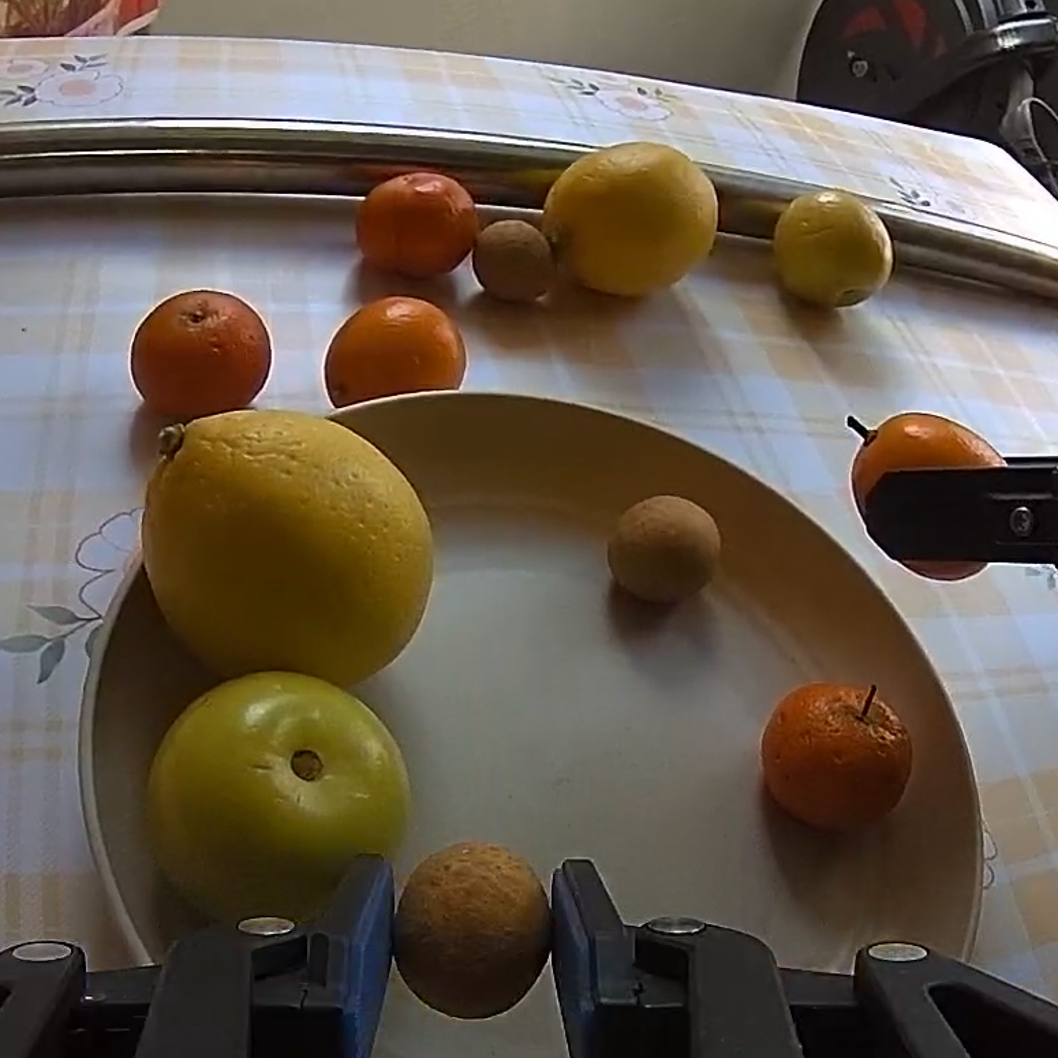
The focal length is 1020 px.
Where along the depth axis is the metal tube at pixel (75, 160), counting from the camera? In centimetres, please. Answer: 30.8cm
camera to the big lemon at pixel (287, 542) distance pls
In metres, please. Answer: 0.181m
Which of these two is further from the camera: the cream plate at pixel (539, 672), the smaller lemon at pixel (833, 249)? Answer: the smaller lemon
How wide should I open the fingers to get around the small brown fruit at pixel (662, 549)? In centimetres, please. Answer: 2.8cm
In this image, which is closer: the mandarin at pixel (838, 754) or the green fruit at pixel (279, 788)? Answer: the green fruit
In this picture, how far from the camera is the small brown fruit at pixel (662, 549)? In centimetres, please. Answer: 24.9cm
